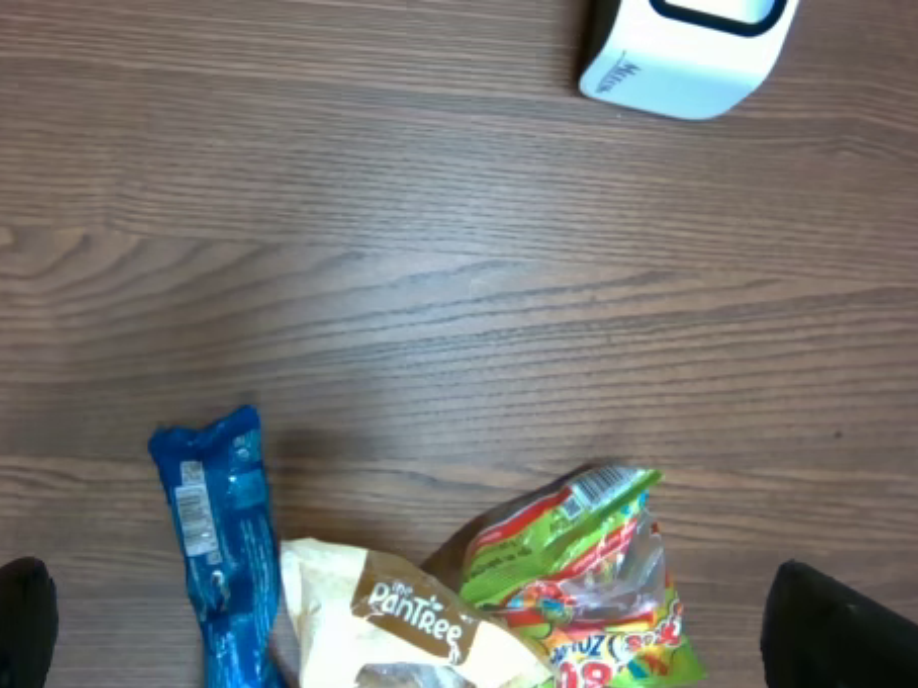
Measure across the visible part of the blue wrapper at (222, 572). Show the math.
Actual span: about 4.8 cm
Edges: (187, 577), (277, 565)
Span in pixels = sqrt((277 - 187)^2 + (577 - 565)^2) = 91 px
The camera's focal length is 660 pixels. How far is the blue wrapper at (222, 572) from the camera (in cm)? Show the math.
Depth = focal length * actual span / span in pixels = 660 * 4.8 / 91 = 34.8 cm
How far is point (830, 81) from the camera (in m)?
0.40
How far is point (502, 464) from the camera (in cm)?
39.2
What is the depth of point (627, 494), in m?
0.38
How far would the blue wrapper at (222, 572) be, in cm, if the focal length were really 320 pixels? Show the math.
Depth = focal length * actual span / span in pixels = 320 * 4.8 / 91 = 16.9 cm
